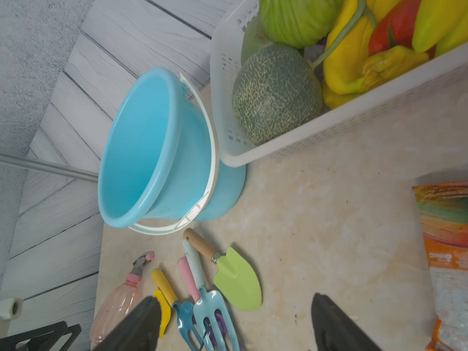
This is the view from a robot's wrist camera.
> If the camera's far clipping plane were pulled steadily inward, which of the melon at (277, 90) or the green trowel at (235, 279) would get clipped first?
The green trowel
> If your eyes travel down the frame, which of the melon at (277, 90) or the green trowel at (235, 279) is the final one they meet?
The green trowel
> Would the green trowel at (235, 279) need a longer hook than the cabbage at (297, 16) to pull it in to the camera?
Yes
